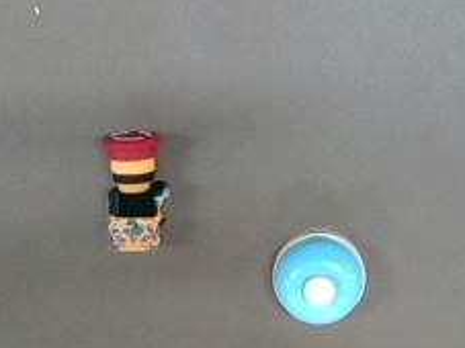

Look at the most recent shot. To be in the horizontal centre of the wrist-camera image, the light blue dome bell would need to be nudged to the left.
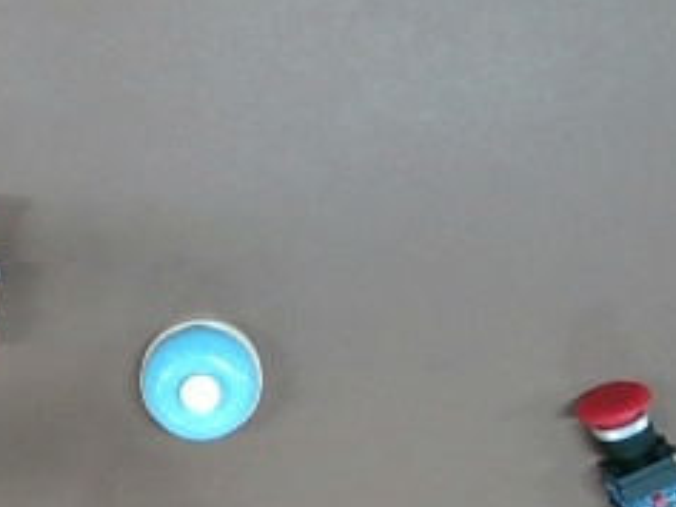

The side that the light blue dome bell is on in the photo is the left.
